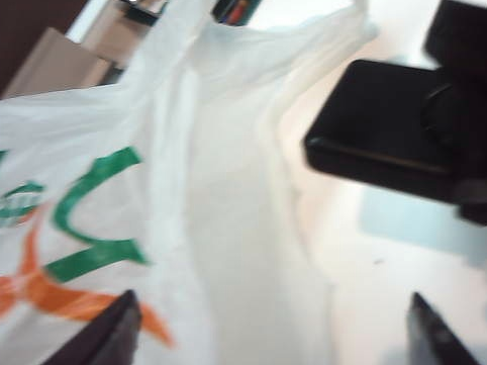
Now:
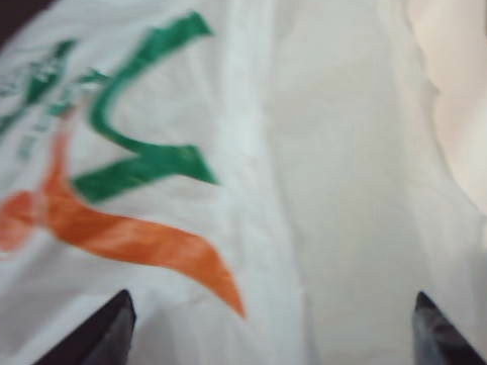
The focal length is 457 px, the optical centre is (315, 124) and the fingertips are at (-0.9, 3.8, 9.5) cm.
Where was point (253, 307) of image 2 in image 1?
[179, 344]
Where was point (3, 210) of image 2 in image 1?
out of view
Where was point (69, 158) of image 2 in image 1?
[38, 250]
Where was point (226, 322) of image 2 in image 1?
[161, 355]
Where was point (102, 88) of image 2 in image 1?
[54, 198]
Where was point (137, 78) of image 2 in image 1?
[87, 192]
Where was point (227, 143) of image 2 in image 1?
[157, 237]
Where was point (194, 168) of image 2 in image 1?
[133, 255]
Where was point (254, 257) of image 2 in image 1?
[179, 313]
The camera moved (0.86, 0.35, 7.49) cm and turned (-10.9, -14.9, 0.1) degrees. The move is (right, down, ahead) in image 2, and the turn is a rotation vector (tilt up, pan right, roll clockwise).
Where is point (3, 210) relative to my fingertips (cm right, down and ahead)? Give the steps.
Match in image 1: out of view, so can't triangulate
Depth by eye ~ 11.2 cm
Right of the camera = (x - centre x) * depth / focal length = (3 - 315) * 11.2 / 457 = -7.6 cm
Down from the camera = (y - centre y) * depth / focal length = (210 - 124) * 11.2 / 457 = 2.1 cm
From the fingertips = (right, down, depth) - fingertips = (-7.6, 2.1, 11.2) - (-0.9, 3.8, 9.5) = (-6.7, -1.7, 1.7) cm
Between the fingers? no
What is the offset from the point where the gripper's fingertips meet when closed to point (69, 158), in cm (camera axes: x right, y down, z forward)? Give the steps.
Match in image 1: (38, 250)
Lens distortion: small
Without the rotation = (38, 250) rotated by (10.9, 14.9, -0.1) degrees = (187, 152)
Parallax in x = 187 - 69 = 118 px
Pixels from centre = 187 - 315 = -128 px
Depth = (focal length * move right - pixels from centre * move ahead) / parallax = (457 * 0.86 - (-128) * 7.49) / 118 = (393.02 - (-958.72)) / 118 = 1351.74 / 118 = 11.5 cm
Right of the camera = (x - centre x) * depth / focal length = (69 - 315) * 11.5 / 457 = -6.2 cm
Down from the camera = (y - centre y) * depth / focal length = (158 - 124) * 11.5 / 457 = 0.9 cm
From the fingertips = (right, down, depth) - fingertips = (-6.2, 0.9, 11.5) - (-0.9, 3.8, 9.5) = (-5.3, -2.9, 2.0) cm
Between the fingers? no
